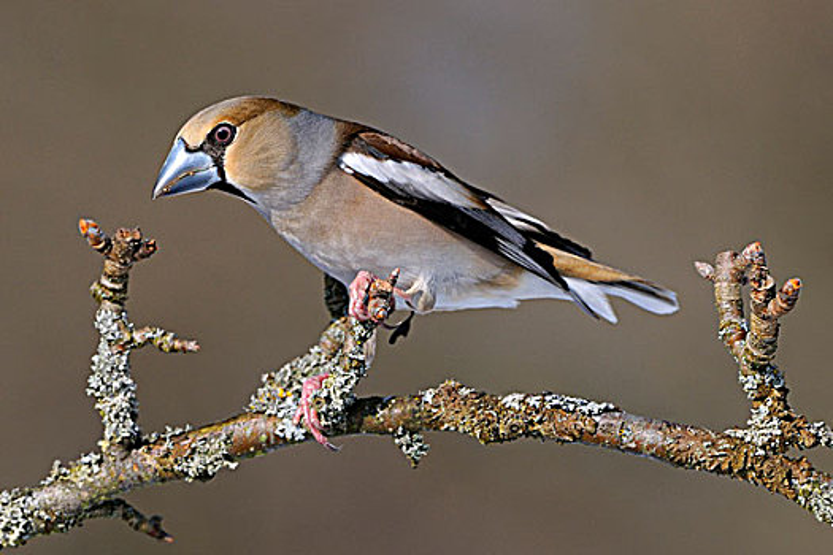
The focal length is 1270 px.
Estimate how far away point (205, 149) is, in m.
0.372
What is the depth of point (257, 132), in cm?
38.2
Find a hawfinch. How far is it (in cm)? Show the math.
Location: (386, 211)
Endpoints: (176, 135), (671, 311)
Span in pixels = sqrt((671 - 176)**2 + (311 - 135)**2) = 525 px
Real span ~ 16.3 cm
Distance from the camera = focal length * real span / span in pixels = 1270 * 16.3 / 525 = 39.4 cm
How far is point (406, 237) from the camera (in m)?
0.391
